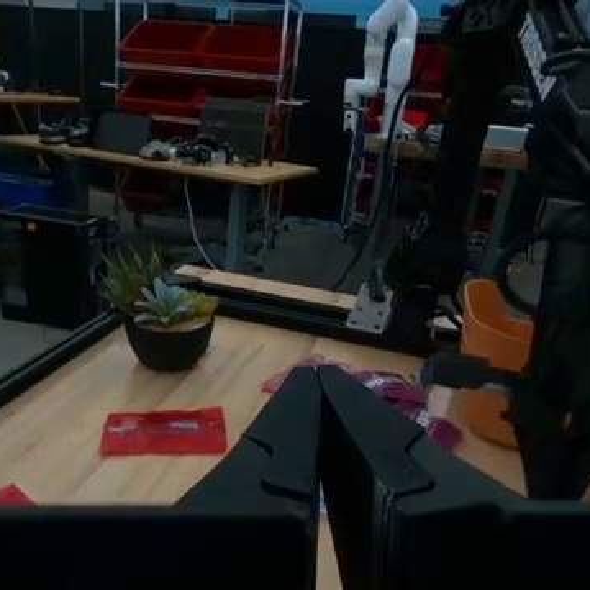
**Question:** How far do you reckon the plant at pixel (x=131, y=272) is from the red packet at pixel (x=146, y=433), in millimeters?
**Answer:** 183 millimeters

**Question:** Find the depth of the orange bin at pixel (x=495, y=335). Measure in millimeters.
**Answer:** That's 478 millimeters.

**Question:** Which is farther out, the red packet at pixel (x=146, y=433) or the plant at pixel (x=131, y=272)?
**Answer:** The plant is the farther one.

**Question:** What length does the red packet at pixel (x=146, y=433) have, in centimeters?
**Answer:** I'd put the red packet at pixel (x=146, y=433) at 11.1 centimeters.

